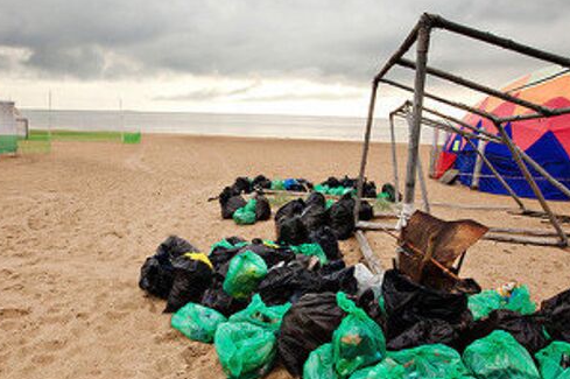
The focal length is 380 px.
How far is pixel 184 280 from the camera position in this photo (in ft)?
12.5

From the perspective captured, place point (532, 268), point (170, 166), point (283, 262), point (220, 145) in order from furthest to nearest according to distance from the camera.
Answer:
point (220, 145)
point (170, 166)
point (532, 268)
point (283, 262)

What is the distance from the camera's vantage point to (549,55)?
3.16 metres

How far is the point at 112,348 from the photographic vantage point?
3.20 m

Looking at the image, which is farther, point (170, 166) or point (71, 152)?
point (71, 152)

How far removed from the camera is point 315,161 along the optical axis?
2162 centimetres

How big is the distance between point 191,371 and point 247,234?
3.94 metres

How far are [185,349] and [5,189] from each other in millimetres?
10197

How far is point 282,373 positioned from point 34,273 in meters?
3.65

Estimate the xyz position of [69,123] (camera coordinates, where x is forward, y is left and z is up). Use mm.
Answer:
(69142, 39999, 12222)

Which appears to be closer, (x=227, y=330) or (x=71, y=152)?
(x=227, y=330)

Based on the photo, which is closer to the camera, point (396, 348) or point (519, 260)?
point (396, 348)

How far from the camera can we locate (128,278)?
464cm

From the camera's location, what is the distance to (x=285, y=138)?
45879 millimetres

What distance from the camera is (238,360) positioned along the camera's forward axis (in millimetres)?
2741

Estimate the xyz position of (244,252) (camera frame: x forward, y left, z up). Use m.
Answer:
(3.82, 0.42, -0.64)

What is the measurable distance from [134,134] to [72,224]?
26201 mm

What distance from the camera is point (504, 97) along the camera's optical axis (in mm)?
4164

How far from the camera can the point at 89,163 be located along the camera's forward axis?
17200 millimetres

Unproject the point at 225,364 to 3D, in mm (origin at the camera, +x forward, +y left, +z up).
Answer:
(2816, 449, -1310)

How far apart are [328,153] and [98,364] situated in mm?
24703

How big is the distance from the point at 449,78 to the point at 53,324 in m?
4.85

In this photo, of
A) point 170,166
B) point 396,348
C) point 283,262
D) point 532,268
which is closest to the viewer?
point 396,348
